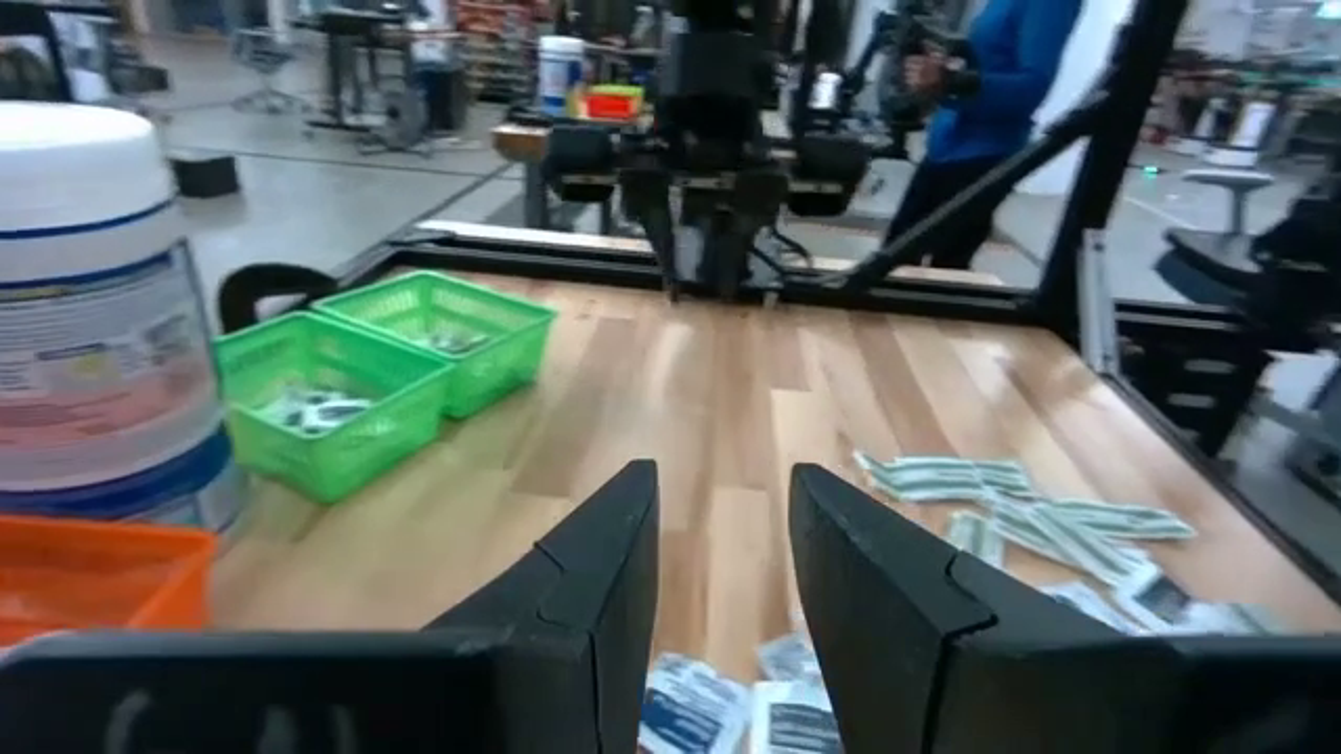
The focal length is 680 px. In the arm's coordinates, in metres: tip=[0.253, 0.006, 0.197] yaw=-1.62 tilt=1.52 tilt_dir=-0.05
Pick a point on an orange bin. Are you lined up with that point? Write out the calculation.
Orange bin: at (95, 574)
Spot straight below the gripper: below the picture
Offset right in the picture ≈ -0.258 m
Offset up in the picture ≈ 0.147 m
Picture right, in the arm's axes = (cos(yaw), sin(yaw)) = (cos(-1.62), sin(-1.62)) = (-0.049, -0.999)
Picture up, in the arm's axes = (-sin(yaw), cos(yaw)) = (0.999, -0.049)
Move = offset right * picture right + offset up * picture up = -0.258 * (-0.049, -0.999) + 0.147 * (0.999, -0.049) = (0.159, 0.251) m
Target = tip + move = (0.253, 0.006) + (0.159, 0.251) = (0.412, 0.257) m
Length of the move = sqrt(0.159^2 + 0.251^2) = 0.297 m
Lined up (within 0.02 m)? 0.297 >= 0.02, so no
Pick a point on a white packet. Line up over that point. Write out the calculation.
White packet: at (696, 702)
Spot straight below the gripper: below the picture
Offset right in the picture ≈ 0.014 m
Offset up in the picture ≈ 0.130 m
Picture right, in the arm's axes = (cos(yaw), sin(yaw)) = (cos(-1.62), sin(-1.62)) = (-0.049, -0.999)
Picture up, in the arm's axes = (-sin(yaw), cos(yaw)) = (0.999, -0.049)
Move = offset right * picture right + offset up * picture up = 0.014 * (-0.049, -0.999) + 0.130 * (0.999, -0.049) = (0.129, -0.020) m
Target = tip + move = (0.253, 0.006) + (0.129, -0.020) = (0.382, -0.014) m
Length of the move = sqrt(0.129^2 + (-0.020)^2) = 0.131 m
Already lined up (within 0.02 m)? 0.131 >= 0.02, so no
